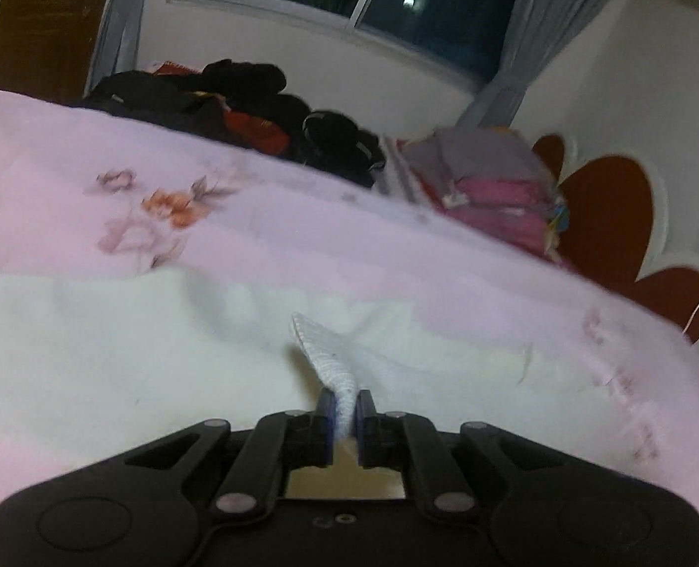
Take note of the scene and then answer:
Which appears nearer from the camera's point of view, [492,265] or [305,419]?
[305,419]

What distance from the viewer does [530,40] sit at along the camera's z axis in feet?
4.664

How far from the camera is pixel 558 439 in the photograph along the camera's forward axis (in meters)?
0.276

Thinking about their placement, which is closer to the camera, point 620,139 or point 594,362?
point 594,362

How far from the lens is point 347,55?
5.140 ft

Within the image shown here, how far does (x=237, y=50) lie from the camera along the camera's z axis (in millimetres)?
1481

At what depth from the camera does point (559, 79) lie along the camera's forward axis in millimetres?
1597

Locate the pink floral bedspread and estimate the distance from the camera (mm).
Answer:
[305, 231], 343 mm

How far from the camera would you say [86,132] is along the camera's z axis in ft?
1.071

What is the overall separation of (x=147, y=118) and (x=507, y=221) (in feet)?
4.009

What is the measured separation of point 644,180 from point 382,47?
52.39 inches

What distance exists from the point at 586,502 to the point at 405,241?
14.43 inches

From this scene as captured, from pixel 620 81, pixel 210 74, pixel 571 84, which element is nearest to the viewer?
pixel 210 74

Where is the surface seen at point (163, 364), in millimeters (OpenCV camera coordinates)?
(-108, 45, 194)

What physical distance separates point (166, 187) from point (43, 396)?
0.731ft

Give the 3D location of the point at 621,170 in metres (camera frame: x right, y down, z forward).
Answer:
(1.144, -0.507, 1.214)

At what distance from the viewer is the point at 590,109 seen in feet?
5.003

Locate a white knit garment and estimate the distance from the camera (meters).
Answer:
(106, 349), 0.183 meters

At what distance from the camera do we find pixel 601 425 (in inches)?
12.39
